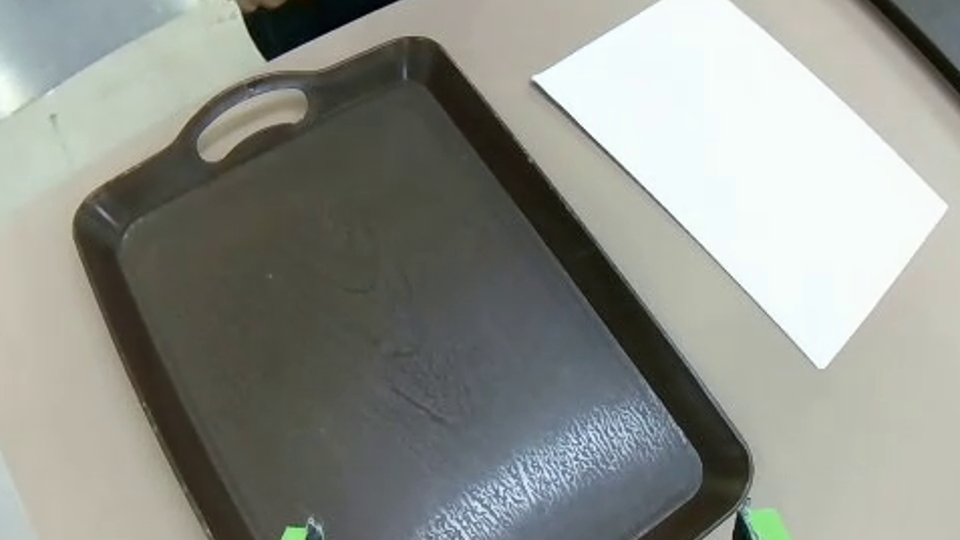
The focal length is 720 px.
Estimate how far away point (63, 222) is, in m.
0.437
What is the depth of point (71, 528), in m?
0.372
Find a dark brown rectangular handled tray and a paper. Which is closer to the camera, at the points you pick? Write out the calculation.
Dark brown rectangular handled tray: at (379, 339), depth: about 43.8 cm
Paper: at (763, 164), depth: about 52.8 cm
Depths: 43.8 < 52.8
Answer: dark brown rectangular handled tray
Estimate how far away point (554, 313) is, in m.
0.460
